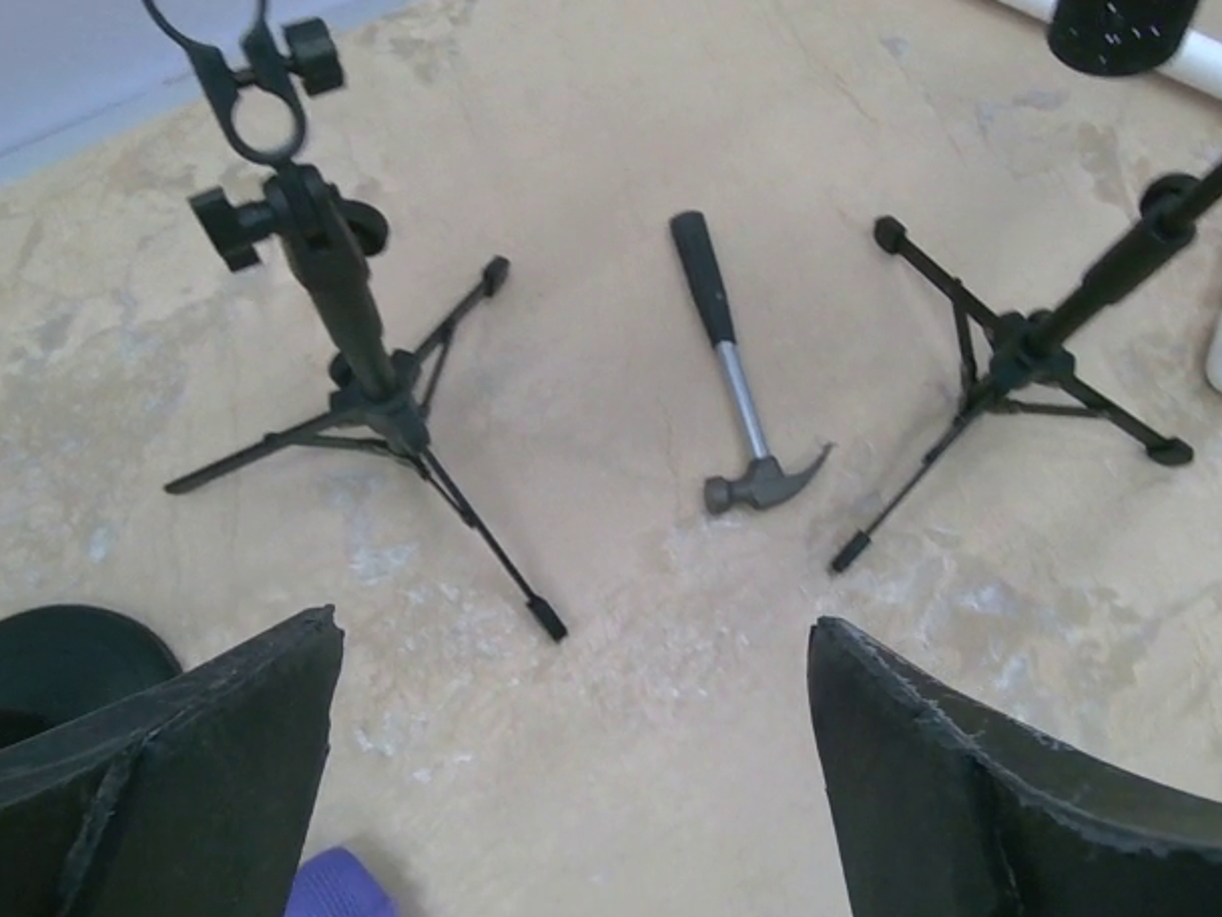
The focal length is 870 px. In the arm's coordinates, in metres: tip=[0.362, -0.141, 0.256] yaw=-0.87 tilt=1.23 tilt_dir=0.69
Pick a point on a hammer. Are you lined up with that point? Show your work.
Hammer: at (765, 486)
Going straight down, the gripper lands at: (573, 754)
Error right in the picture ≈ 0.086 m
Error up in the picture ≈ 0.119 m
Picture right, in the arm's axes = (cos(yaw), sin(yaw)) = (cos(-0.87), sin(-0.87)) = (0.645, -0.764)
Picture up, in the arm's axes = (-sin(yaw), cos(yaw)) = (0.764, 0.645)
Move = error right · picture right + error up · picture up = 0.086 · (0.645, -0.764) + 0.119 · (0.764, 0.645) = (0.146, 0.011) m
New position = tip + move = (0.362, -0.141) + (0.146, 0.011) = (0.508, -0.130) m
Length of the move = √(0.146² + 0.011²) = 0.146 m
Lined up (within 0.02 m)? 0.146 ≥ 0.02, so no
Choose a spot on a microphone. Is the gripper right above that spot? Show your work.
Microphone: at (1100, 51)
Going straight down, the gripper lands at: (573, 754)
Error right in the picture ≈ 0.153 m
Error up in the picture ≈ 0.186 m
Picture right, in the arm's axes = (cos(yaw), sin(yaw)) = (cos(-0.87), sin(-0.87)) = (0.645, -0.764)
Picture up, in the arm's axes = (-sin(yaw), cos(yaw)) = (0.764, 0.645)
Move = error right · picture right + error up · picture up = 0.153 · (0.645, -0.764) + 0.186 · (0.764, 0.645) = (0.241, 0.003) m
New position = tip + move = (0.362, -0.141) + (0.241, 0.003) = (0.603, -0.138) m
Length of the move = √(0.241² + 0.003²) = 0.241 m
Lined up (within 0.02 m)? 0.241 ≥ 0.02, so no
